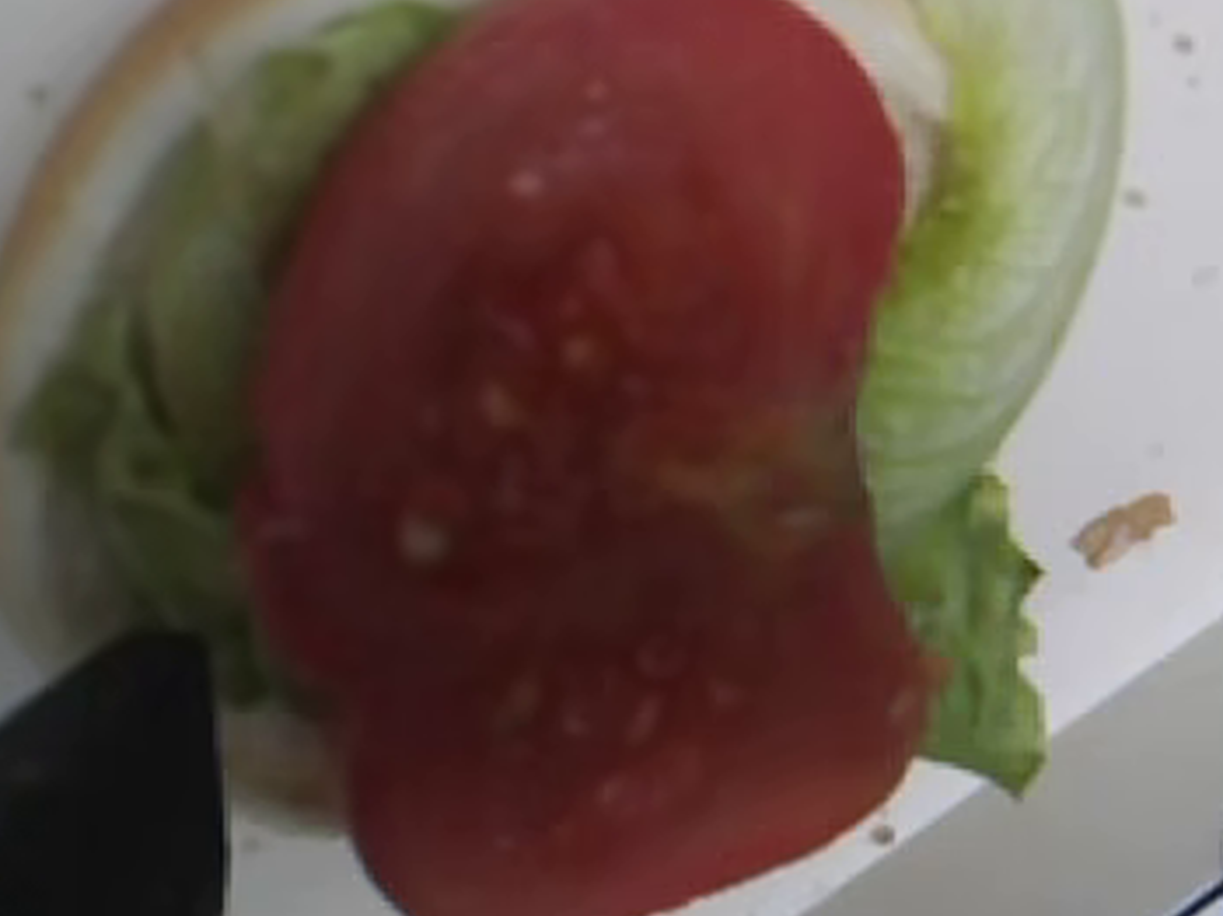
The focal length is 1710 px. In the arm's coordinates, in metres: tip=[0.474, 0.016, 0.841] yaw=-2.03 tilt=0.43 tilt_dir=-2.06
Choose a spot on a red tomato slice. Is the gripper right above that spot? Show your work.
Red tomato slice: pixel (557, 487)
Where the gripper would land: (615, 602)
Error right in the image ≈ -0.005 m
Error up in the image ≈ 0.012 m
Image right, in the arm's axes = (cos(yaw), sin(yaw)) = (cos(-2.03), sin(-2.03)) = (-0.443, -0.896)
Image up, in the arm's axes = (-sin(yaw), cos(yaw)) = (0.896, -0.443)
Move = error right · image right + error up · image up = -0.005 · (-0.443, -0.896) + 0.012 · (0.896, -0.443) = (0.013, -0.001) m
Goal = tip + move = (0.474, 0.016) + (0.013, -0.001) = (0.487, 0.015) m
Distance to move = √(0.013² + (-0.001)²) = 0.013 m
Lined up (within 0.02 m)? 0.013 < 0.02, so yes
